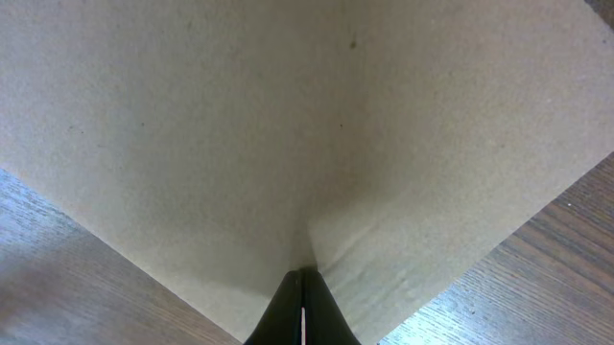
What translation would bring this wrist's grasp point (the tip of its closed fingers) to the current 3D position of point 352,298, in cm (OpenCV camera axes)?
(1.5, 0.4, 0.0)

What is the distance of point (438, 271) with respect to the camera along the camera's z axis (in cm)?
9.3

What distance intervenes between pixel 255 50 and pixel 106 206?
0.06 meters

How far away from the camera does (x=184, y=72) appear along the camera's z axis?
8.2 cm

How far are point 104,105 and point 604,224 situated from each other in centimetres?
25.9

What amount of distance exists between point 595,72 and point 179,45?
0.10m

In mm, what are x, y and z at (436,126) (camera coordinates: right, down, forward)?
(35, -12, 82)

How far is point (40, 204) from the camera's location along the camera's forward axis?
0.22 meters

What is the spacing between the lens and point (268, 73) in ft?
0.27

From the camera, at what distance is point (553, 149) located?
81 millimetres

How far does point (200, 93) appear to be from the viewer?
83mm

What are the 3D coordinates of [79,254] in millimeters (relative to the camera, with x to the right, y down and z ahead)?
(-163, 60, 223)

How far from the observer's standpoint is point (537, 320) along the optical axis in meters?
0.20

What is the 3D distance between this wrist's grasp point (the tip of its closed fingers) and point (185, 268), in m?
0.04

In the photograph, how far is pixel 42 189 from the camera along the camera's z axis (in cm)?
9.1

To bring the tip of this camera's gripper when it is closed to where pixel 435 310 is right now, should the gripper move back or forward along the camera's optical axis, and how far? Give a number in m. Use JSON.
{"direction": "forward", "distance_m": 0.111}

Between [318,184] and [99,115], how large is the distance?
64 millimetres

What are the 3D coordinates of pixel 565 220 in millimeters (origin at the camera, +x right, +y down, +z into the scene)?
(158, 30, 186)

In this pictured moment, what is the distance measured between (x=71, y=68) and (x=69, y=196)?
3.7cm

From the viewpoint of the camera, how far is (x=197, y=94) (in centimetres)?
8.3

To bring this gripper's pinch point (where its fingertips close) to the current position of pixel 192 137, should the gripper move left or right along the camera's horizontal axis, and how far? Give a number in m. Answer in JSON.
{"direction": "left", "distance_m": 0.031}

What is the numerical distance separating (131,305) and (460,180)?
0.24 m
